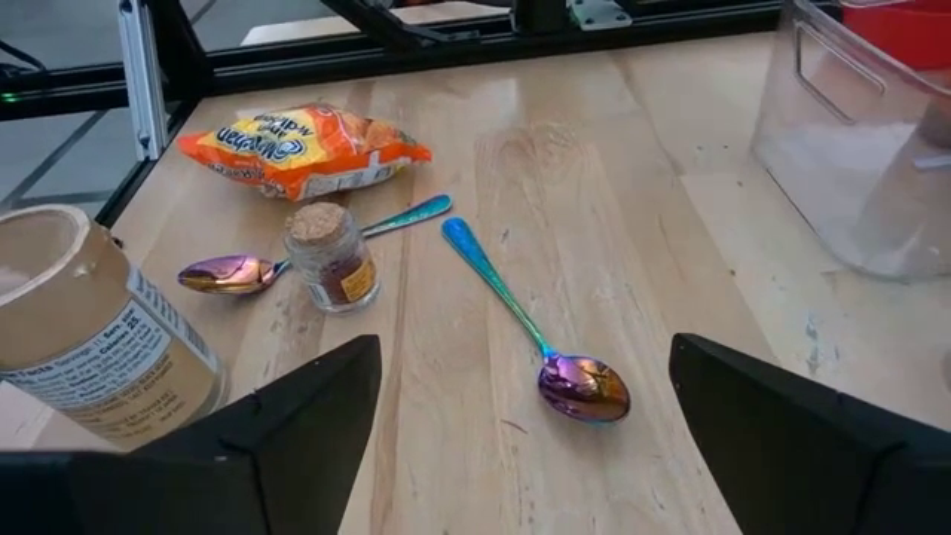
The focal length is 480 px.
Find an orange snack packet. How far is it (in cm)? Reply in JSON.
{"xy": [305, 149], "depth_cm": 30.4}
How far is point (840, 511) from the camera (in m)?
0.062
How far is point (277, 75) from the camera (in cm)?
47.7
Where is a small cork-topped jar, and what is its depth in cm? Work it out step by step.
Location: (330, 257)
Edge pixels: (306, 207), (356, 307)
Size in the image = √((356 - 306)² + (307 - 207)²) = 112 px
Physical size ≈ 6.2 cm
Depth = focal length × physical size / size in the image = 480 × 6.2 / 112 = 26.6 cm
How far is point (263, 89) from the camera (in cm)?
48.7
